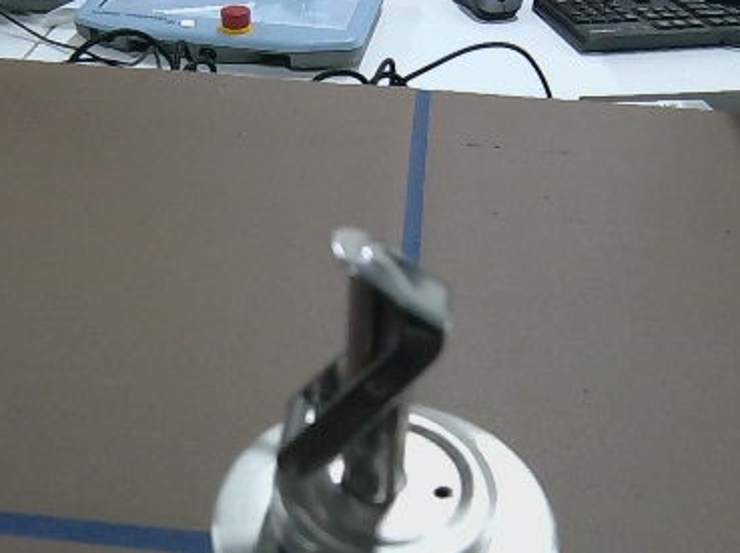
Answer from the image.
what is distance of point <372, 235> to the camera
No need to be exact. -> About 0.50 m
Is the distance from the camera to point <15, 507> greater than the distance to point <41, 39>? Reply YES or NO. -> NO
Roughly how far is point <15, 507> from point <624, 113> in the actual scene? No need to be exact. -> About 0.47 m
Say the depth of point <608, 289>. No need to be exact. -> About 0.47 m
Work out which of point <590, 261> and point <624, 113> is closer to the camera. -> Point <590, 261>
Checking: how far is point <548, 383> from my camera right now? No need to be exact. -> About 0.41 m
Say how far point <590, 261> is from point <41, 39>. No need to be exact. -> About 0.67 m
